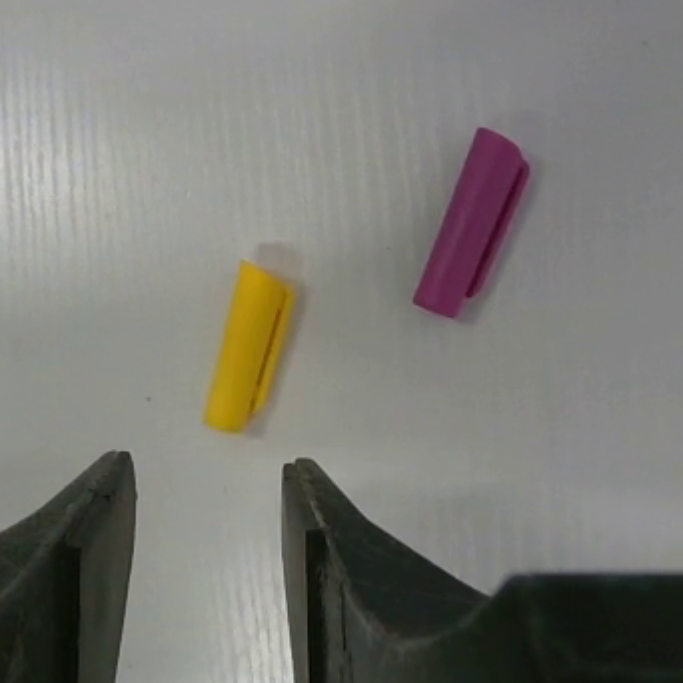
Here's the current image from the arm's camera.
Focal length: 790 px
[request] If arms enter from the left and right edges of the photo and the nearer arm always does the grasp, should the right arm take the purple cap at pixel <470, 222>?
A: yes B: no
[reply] A: yes
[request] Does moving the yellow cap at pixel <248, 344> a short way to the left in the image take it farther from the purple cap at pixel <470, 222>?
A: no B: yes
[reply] B: yes
